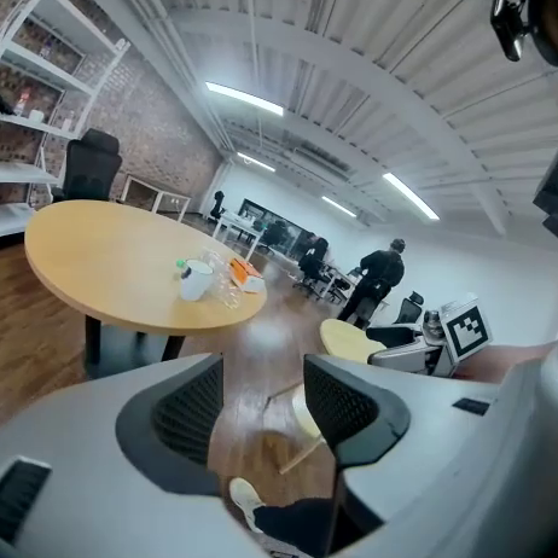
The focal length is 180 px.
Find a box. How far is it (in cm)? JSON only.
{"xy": [245, 274], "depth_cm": 66.7}
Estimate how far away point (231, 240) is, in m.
5.029
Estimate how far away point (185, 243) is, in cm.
87.4
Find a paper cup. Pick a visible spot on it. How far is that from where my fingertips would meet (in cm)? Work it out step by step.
Where the fingertips would meet: at (278, 344), depth ≈ 11.0 cm
Paper cup: at (197, 274), depth ≈ 43.5 cm
Forward = object depth - fingertip depth = 43.5 - 11.0 = 32.5 cm
Right of the fingertips ≈ -17.6 cm
Down from the fingertips ≈ -1.8 cm
Straight-line distance = √(forward² + right² + down²) = √(32.5² + (-17.6)² + (-1.8)²) = 37.0 cm
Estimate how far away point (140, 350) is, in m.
0.920
